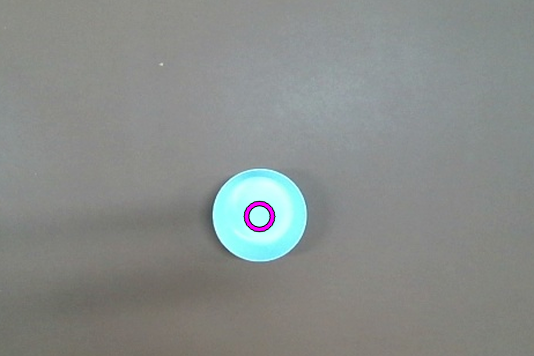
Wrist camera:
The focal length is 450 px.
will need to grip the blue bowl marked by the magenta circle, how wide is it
127 mm
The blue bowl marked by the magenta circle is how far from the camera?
612 mm
